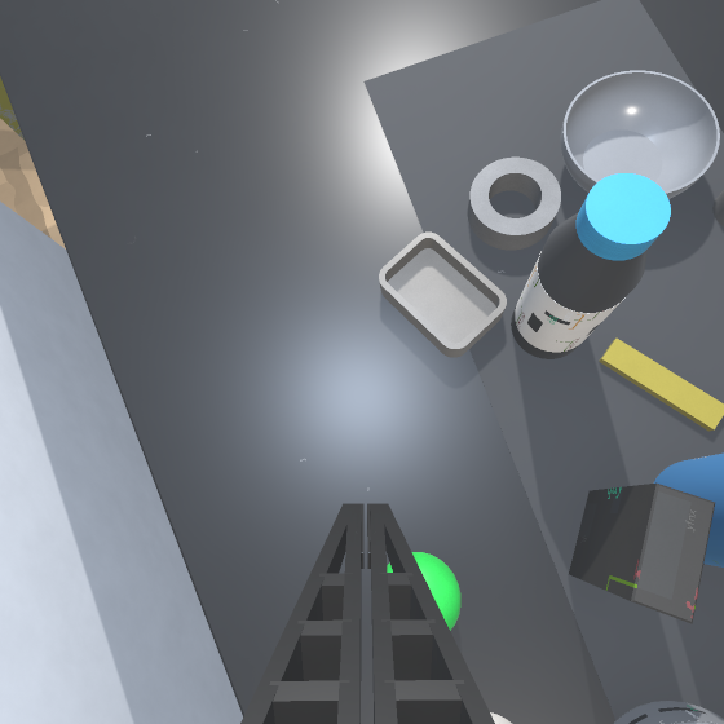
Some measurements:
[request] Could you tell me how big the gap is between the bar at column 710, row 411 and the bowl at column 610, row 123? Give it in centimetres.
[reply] 8.0
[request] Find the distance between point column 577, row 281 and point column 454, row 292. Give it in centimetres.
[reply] 11.0
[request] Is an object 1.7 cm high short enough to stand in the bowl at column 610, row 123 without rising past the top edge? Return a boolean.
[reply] True
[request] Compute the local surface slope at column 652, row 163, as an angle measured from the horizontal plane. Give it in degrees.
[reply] 0
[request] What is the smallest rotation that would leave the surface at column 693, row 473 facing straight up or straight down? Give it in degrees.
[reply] 90
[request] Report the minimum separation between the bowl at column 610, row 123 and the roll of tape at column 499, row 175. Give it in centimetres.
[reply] 0.9
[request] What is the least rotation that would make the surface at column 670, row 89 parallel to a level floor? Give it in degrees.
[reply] 83
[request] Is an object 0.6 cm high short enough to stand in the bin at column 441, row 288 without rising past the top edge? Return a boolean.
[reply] True
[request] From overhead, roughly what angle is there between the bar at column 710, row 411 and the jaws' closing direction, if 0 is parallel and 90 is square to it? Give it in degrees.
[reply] 38
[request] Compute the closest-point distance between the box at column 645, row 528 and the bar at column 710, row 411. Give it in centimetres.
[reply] 6.0
